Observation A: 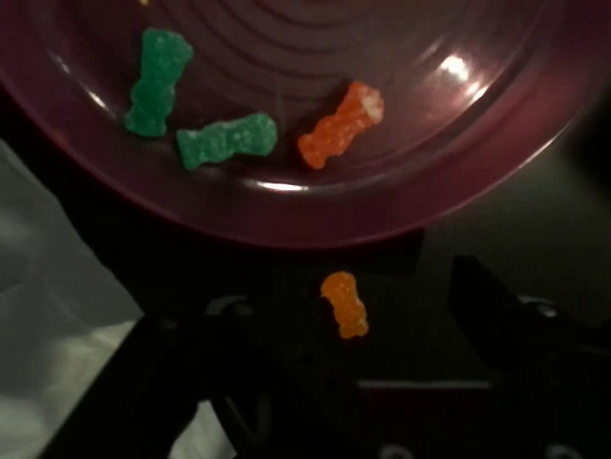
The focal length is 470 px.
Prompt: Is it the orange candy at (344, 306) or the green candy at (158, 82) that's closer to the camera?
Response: The green candy.

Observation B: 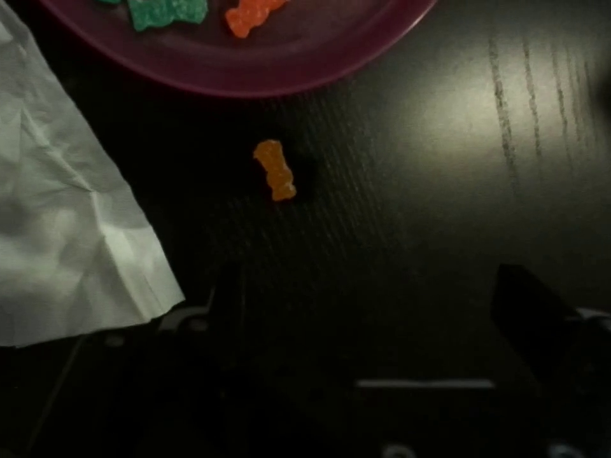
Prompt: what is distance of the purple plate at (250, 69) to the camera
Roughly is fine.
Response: 0.19 m.

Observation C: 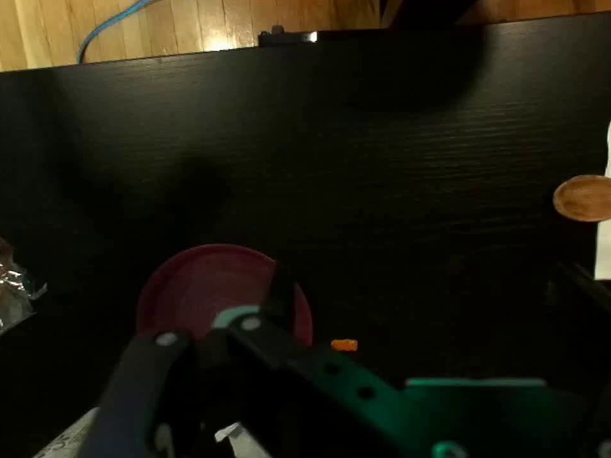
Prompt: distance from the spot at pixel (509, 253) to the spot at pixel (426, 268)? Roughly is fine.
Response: 0.09 m.

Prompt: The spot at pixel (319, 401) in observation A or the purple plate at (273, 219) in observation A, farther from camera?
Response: The purple plate at (273, 219) in observation A.

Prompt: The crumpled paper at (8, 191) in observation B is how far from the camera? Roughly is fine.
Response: 0.19 m.

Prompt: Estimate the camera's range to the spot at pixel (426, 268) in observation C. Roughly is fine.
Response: 0.49 m.

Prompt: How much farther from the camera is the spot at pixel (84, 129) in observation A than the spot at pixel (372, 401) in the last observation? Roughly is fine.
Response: 0.04 m.

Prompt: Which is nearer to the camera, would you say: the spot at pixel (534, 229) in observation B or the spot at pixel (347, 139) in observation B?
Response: The spot at pixel (347, 139) in observation B.

